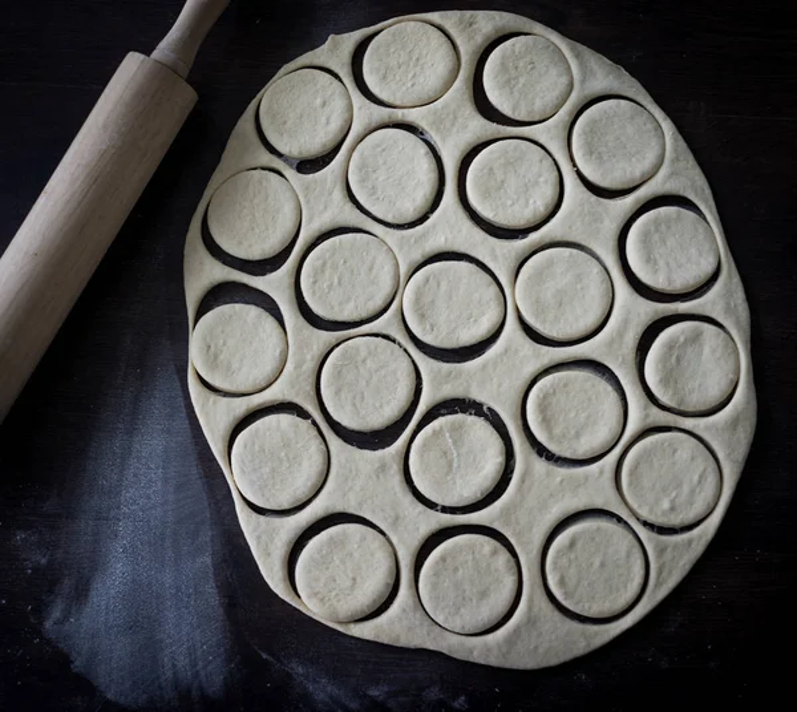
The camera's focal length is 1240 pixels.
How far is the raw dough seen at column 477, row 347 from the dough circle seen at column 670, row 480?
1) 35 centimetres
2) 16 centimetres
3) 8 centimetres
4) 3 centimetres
2)

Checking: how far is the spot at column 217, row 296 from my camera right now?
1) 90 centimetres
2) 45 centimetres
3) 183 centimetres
1)

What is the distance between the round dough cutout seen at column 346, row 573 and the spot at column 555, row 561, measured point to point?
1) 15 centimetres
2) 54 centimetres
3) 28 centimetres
1)

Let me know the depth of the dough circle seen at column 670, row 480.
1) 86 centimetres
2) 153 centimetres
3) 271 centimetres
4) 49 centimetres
1)

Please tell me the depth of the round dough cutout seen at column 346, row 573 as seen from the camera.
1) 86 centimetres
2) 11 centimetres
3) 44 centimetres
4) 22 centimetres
1)

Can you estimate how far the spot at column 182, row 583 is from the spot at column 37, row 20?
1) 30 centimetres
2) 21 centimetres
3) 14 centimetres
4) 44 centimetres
4)

